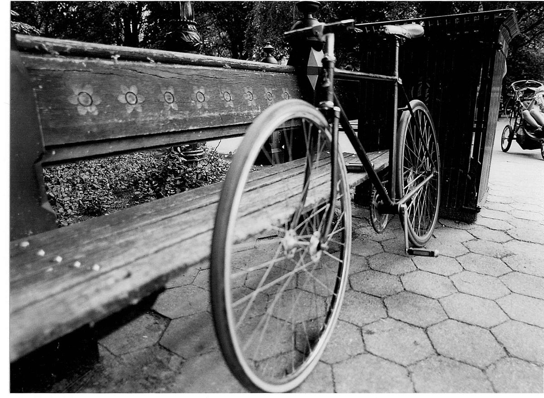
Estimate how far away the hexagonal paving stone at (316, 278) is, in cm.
226.2
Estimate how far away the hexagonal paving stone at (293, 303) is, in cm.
200.8
